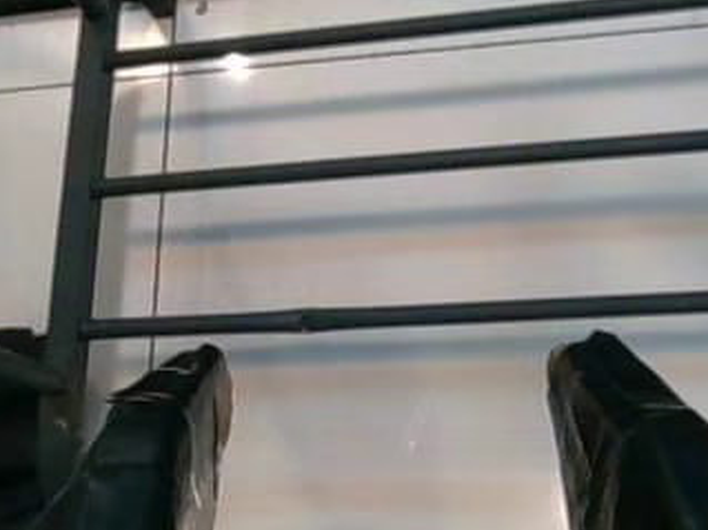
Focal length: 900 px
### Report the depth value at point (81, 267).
about 59.4 centimetres

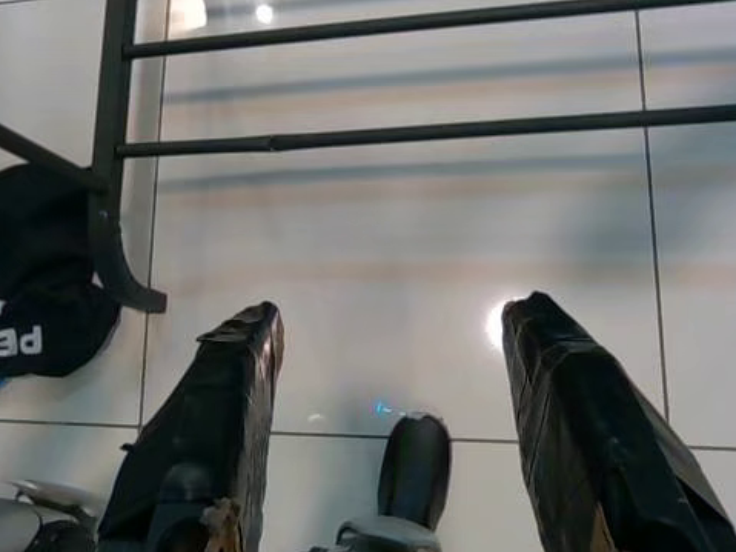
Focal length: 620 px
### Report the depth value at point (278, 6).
about 69.7 centimetres

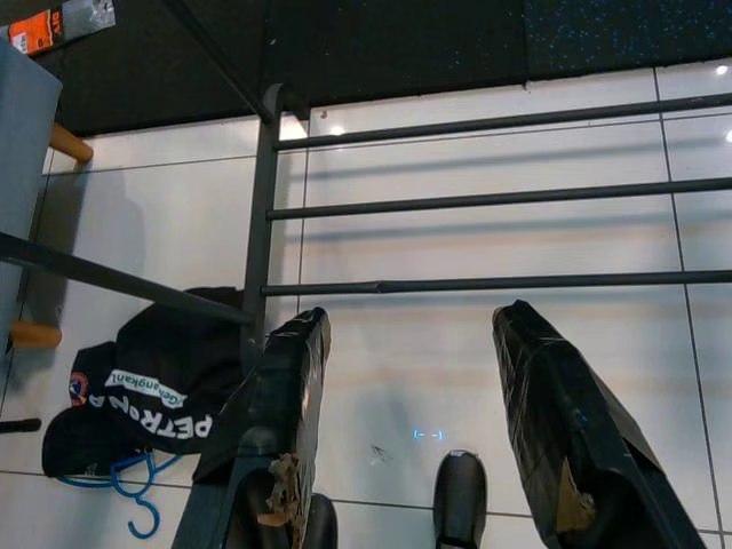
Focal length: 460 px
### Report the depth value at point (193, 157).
about 79.5 centimetres

